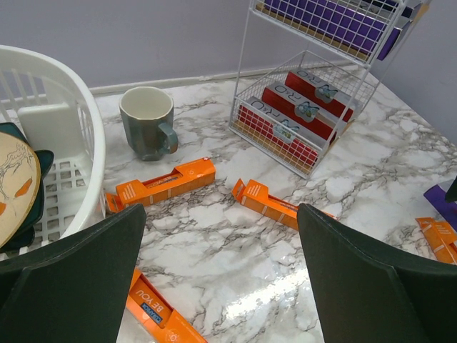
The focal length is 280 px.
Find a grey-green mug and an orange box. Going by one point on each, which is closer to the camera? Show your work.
Grey-green mug: pixel (146, 107), depth ≈ 46.7 cm
Orange box: pixel (148, 306), depth ≈ 33.8 cm
Depths: 33.8 < 46.7
Answer: orange box
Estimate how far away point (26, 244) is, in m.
0.347
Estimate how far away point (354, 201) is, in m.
0.525
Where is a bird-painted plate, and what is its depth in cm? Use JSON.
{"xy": [19, 164], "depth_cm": 37.2}
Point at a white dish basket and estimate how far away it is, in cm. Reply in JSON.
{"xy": [45, 98], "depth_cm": 44.0}
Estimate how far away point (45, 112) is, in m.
0.411
